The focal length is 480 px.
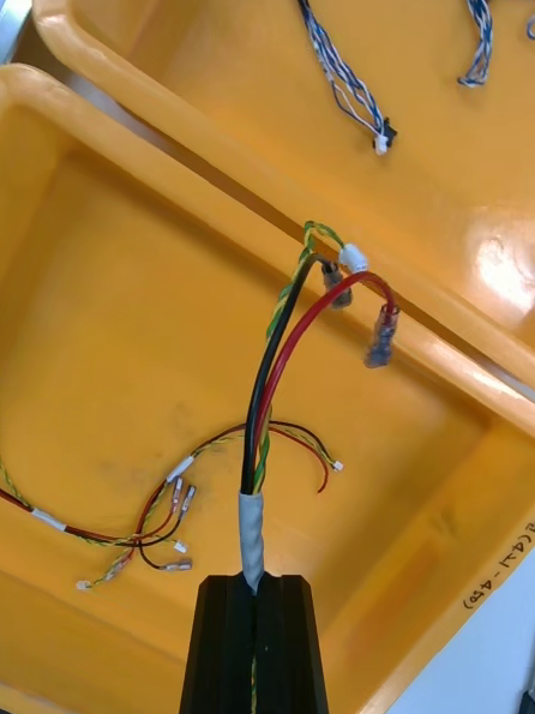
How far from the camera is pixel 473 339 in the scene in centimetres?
22.4

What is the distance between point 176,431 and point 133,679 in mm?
172

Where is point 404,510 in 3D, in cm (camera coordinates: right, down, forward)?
(9.2, 10.3, 31.7)

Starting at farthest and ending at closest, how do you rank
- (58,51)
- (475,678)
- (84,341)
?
(475,678) → (84,341) → (58,51)

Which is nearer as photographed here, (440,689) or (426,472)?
(426,472)

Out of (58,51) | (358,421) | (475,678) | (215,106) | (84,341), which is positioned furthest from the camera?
(475,678)

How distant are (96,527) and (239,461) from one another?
0.346 ft

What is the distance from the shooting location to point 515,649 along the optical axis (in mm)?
354

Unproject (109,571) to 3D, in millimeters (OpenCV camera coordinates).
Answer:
(-106, 144, 311)

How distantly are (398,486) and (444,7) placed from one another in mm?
274

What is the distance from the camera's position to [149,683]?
1.026 ft

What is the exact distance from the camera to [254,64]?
24.8cm

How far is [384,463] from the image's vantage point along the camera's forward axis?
30.8cm

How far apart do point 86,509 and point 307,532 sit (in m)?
0.146

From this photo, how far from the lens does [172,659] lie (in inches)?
13.21

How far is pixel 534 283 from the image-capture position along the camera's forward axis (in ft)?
0.933

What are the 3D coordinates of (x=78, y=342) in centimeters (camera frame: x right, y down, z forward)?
(-11.2, -0.9, 27.8)

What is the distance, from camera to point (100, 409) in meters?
0.289

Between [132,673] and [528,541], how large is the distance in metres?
0.263

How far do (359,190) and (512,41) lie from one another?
0.108 m

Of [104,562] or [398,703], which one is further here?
[398,703]

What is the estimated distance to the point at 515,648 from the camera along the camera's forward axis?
354mm

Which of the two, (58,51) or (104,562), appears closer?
(58,51)
